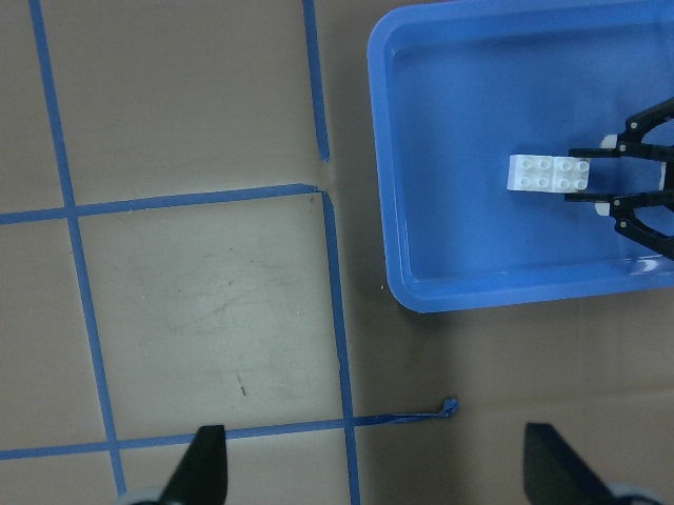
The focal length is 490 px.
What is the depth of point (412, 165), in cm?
45.8
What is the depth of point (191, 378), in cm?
48.9
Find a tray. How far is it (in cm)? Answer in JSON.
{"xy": [478, 83], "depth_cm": 44.8}
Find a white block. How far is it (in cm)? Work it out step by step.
Location: (549, 174)
Opposite edges: (508, 171), (587, 176)
Span in the image = sqrt((587 - 508)^2 + (176 - 171)^2) = 79 px
Physical span ≈ 7.0 cm
Distance = focal length * physical span / span in the image = 490 * 7.0 / 79 = 43.4 cm
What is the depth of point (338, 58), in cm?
44.4
